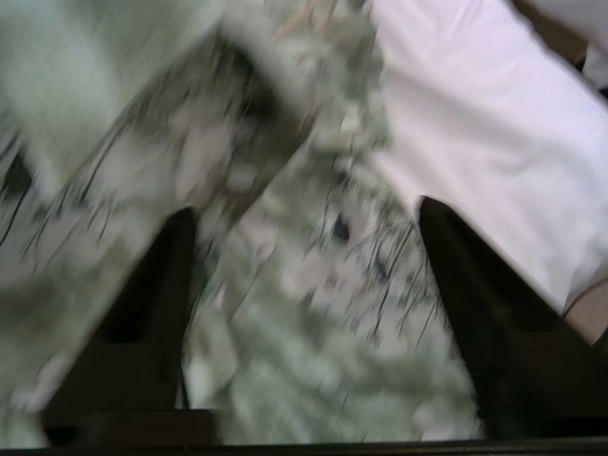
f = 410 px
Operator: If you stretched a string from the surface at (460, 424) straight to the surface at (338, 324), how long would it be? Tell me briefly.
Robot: Measured in 3D, the distance from the surface at (460, 424) to the surface at (338, 324) is 12.5 centimeters.
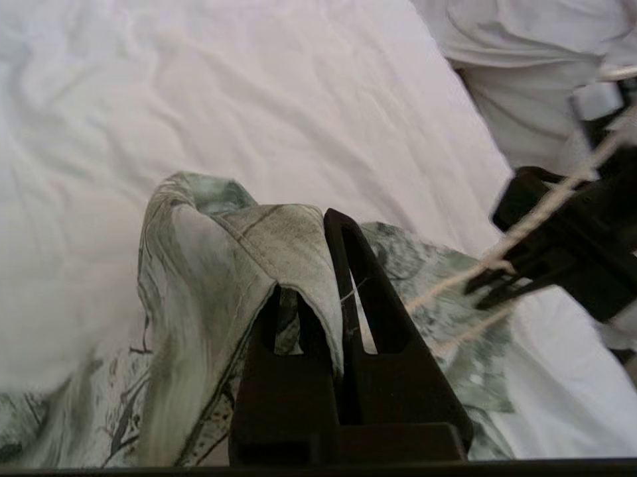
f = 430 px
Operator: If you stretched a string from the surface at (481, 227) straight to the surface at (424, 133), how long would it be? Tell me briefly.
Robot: Measured in 3D, the distance from the surface at (481, 227) to the surface at (424, 133) is 13.7 centimeters.
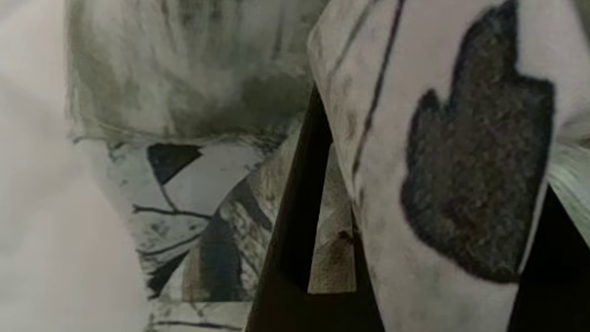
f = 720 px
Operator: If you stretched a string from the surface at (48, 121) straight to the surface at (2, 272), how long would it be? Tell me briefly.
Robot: Measured in 3D, the distance from the surface at (48, 121) to the surface at (2, 272) is 5.9 centimeters.
